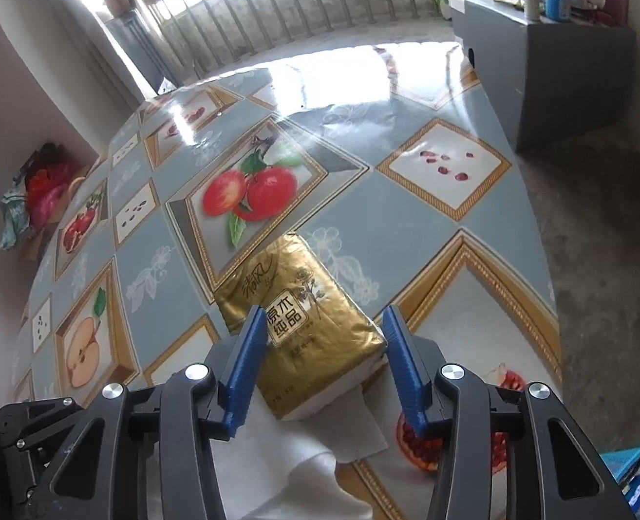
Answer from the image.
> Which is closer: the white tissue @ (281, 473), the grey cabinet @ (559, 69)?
The white tissue
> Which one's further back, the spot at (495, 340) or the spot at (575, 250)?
The spot at (575, 250)
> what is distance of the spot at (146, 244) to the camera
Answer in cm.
24 cm
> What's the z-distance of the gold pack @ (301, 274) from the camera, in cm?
13 cm
